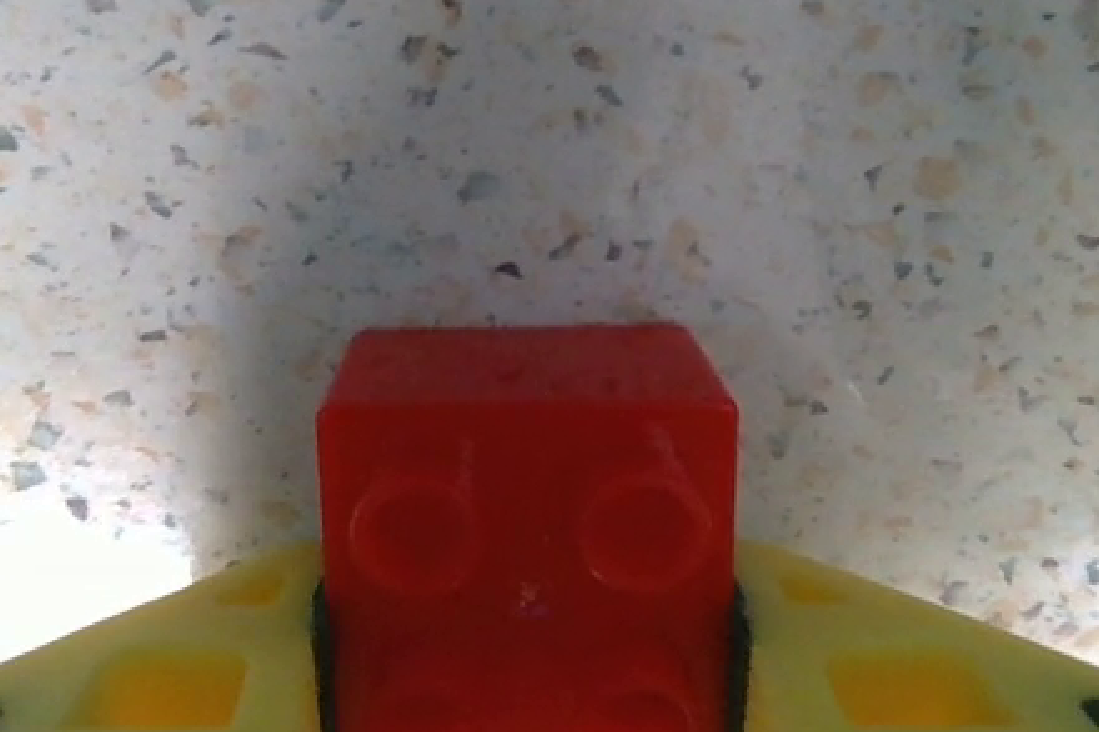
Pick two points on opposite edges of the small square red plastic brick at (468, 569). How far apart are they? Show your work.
Real span ≈ 3.1 cm
Opposite edges: (325, 572), (729, 565)
Apparent span = √((729 - 325)² + (572 - 565)²) = 404 px
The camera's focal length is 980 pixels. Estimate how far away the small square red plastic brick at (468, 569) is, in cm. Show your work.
Depth = focal length · real span / apparent span = 980 · 3.1 / 404 = 7.5 cm
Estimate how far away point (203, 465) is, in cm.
9.3
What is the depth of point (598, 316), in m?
0.091
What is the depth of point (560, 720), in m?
0.075
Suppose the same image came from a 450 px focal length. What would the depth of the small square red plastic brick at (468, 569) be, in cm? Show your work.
Depth = focal length · real span / apparent span = 450 · 3.1 / 404 = 3.5 cm
